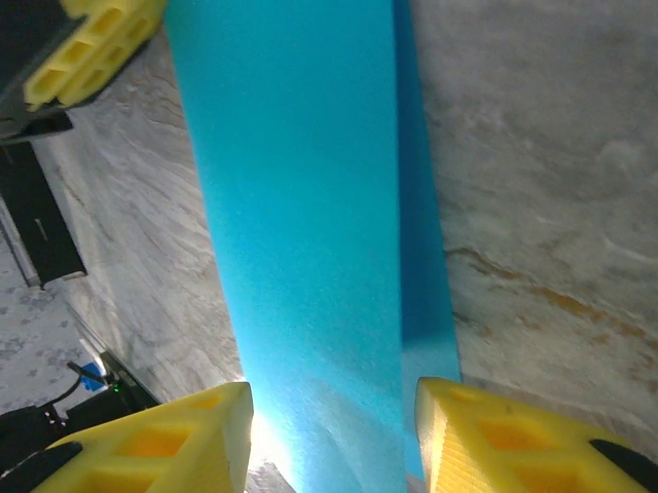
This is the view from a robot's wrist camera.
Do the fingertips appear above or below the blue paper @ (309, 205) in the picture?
below
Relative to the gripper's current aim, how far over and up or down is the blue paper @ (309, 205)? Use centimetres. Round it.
left: 1 centimeter / up: 3 centimeters
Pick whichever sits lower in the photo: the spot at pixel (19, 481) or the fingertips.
the spot at pixel (19, 481)
